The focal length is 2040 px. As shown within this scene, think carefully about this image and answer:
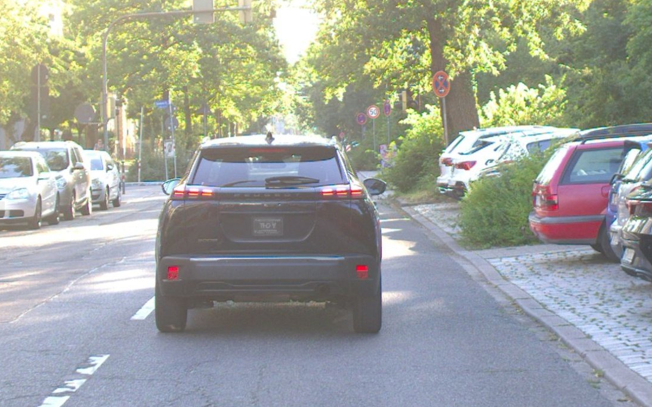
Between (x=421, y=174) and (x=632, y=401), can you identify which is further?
(x=421, y=174)

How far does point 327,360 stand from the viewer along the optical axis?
13.9 metres

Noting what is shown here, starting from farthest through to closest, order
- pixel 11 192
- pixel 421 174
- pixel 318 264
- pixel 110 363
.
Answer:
pixel 421 174 > pixel 11 192 > pixel 318 264 > pixel 110 363

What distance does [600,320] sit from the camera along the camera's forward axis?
17.3m

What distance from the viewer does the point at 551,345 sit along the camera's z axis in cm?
1533

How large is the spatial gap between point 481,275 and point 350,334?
316 inches

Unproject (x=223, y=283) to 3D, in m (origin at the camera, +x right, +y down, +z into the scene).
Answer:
(-0.74, 0.59, 14.93)

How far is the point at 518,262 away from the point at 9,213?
14.7 meters

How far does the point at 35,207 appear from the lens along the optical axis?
1473 inches

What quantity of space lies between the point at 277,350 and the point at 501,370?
179 cm

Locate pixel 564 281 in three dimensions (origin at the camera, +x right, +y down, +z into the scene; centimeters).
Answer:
(256, 83, 2193)

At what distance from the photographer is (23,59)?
182ft

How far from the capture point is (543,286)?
69.7 ft

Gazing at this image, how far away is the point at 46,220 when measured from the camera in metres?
37.8

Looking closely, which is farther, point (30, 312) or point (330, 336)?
point (30, 312)

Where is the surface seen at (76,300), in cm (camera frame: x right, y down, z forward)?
(-232, 89, 1900)

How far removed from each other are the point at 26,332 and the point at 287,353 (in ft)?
7.77

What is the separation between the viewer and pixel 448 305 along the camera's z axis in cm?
1850

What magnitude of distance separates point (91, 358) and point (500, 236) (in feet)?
53.0

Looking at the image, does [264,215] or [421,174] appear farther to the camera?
[421,174]

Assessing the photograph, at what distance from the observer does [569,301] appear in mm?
19609

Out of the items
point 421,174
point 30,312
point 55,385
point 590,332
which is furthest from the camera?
point 421,174

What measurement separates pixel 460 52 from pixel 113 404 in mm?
36151
